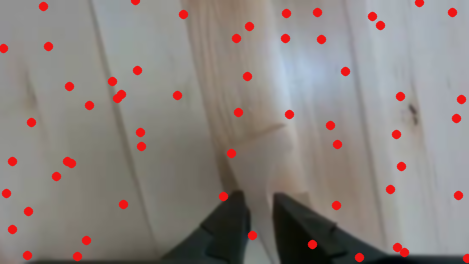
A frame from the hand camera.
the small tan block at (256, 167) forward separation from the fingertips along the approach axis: 4 cm
